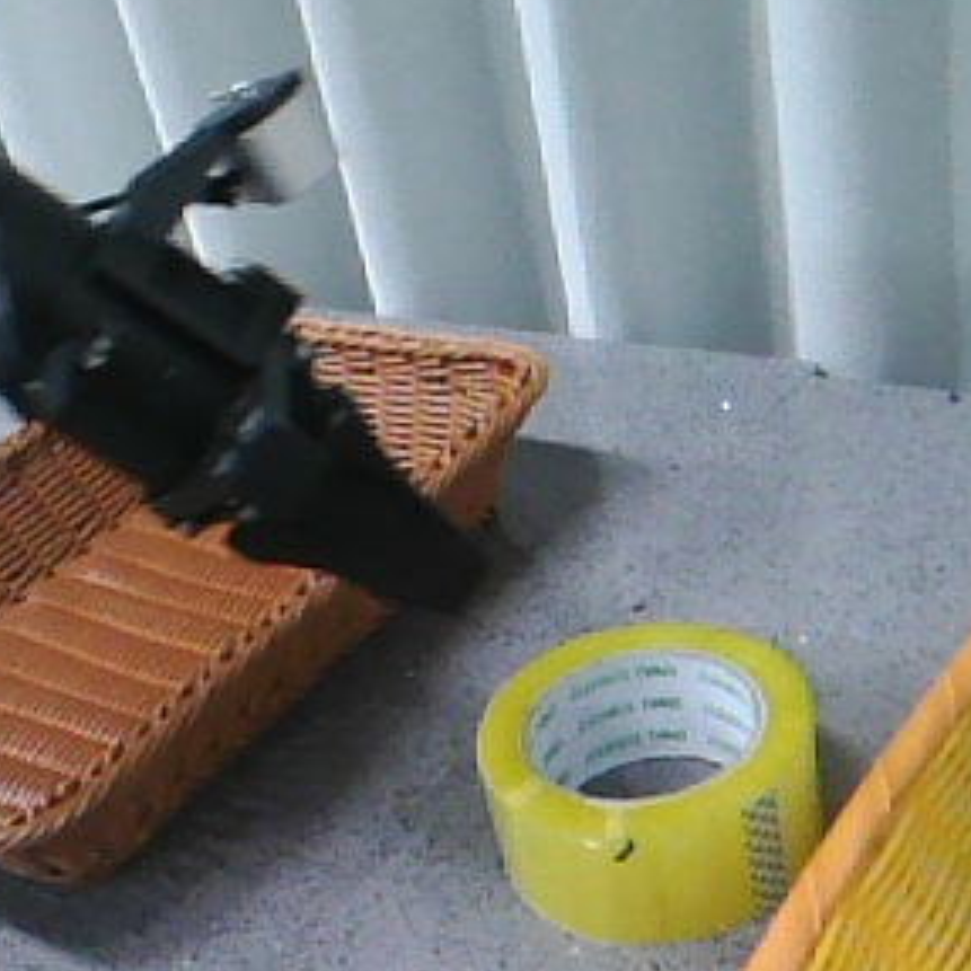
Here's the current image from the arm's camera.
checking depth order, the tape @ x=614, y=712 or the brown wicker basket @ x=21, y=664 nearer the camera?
the tape

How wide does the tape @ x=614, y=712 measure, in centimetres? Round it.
10 cm

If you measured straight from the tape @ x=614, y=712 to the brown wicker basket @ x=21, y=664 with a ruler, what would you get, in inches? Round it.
11 in

